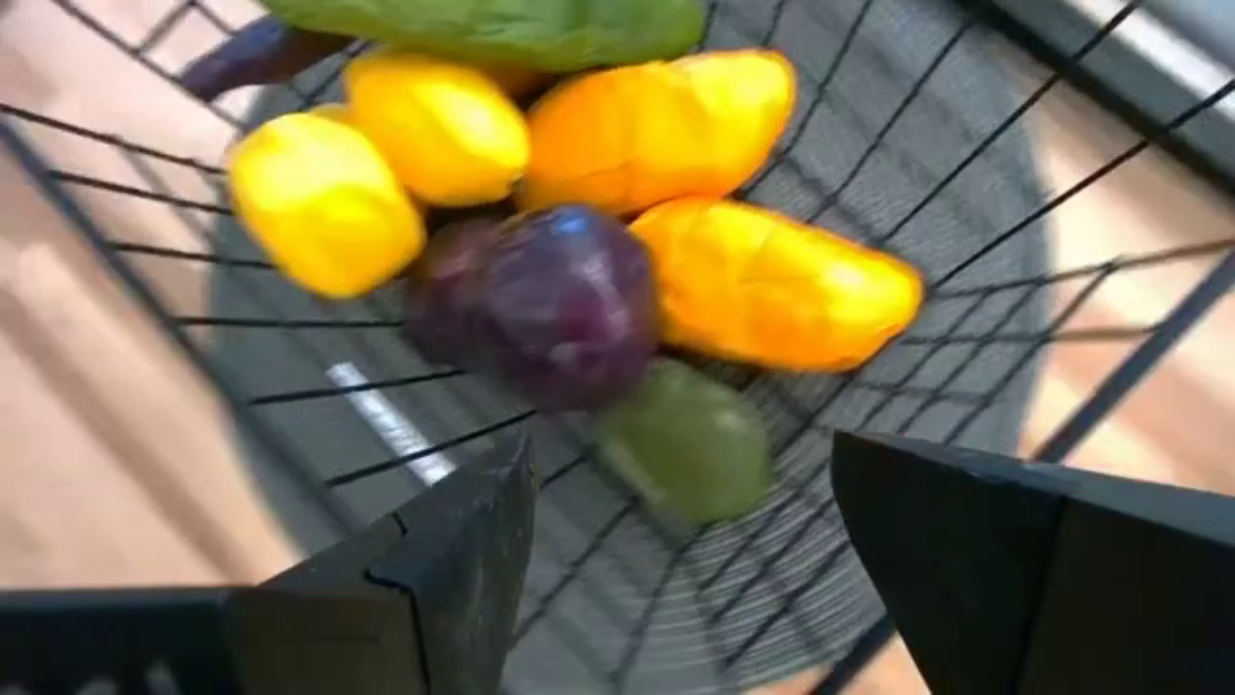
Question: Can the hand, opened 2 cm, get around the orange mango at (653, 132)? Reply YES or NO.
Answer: NO.

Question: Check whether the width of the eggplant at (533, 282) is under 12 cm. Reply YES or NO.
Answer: YES.

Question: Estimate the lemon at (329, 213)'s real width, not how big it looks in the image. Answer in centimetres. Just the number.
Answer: 4.5

